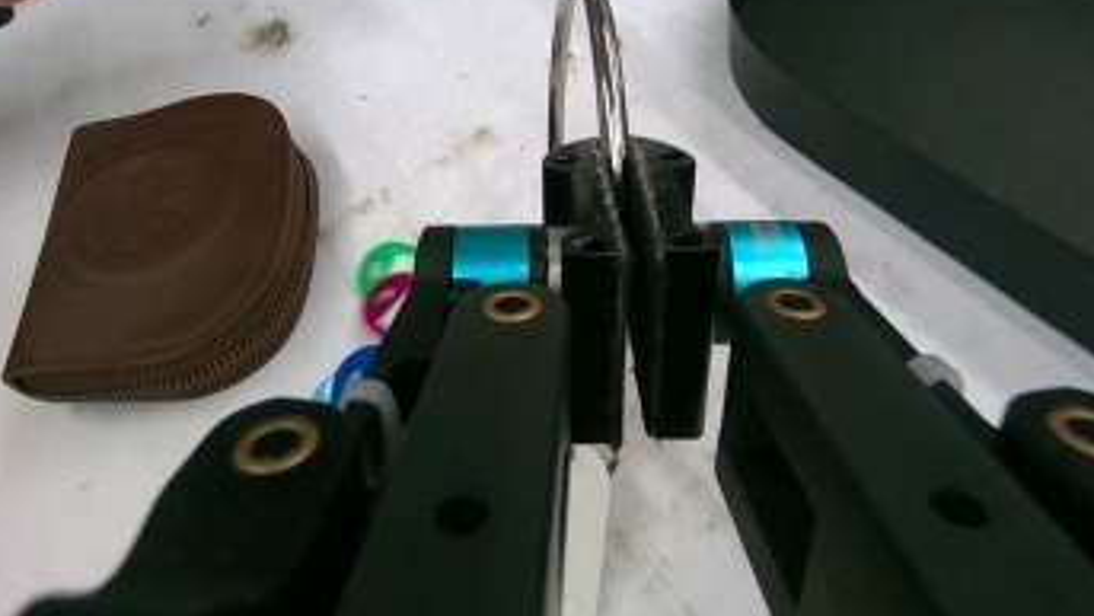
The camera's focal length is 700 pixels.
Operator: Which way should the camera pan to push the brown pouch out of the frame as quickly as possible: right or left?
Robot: right
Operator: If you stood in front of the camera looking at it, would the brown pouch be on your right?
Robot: yes
